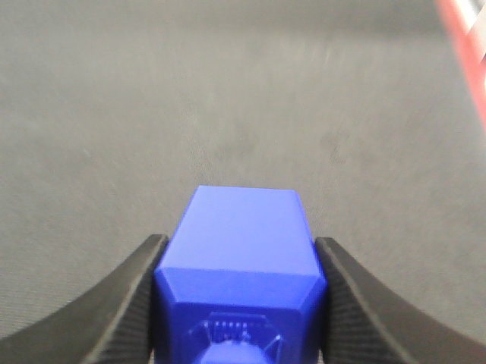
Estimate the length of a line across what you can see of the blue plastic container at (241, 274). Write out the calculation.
True size ≈ 4.6 cm
Endpoints: (155, 274), (323, 274)
Size in pixels = 323 − 155 = 168 px
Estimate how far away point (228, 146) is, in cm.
42.8
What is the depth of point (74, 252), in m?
0.350
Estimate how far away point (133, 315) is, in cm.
8.3
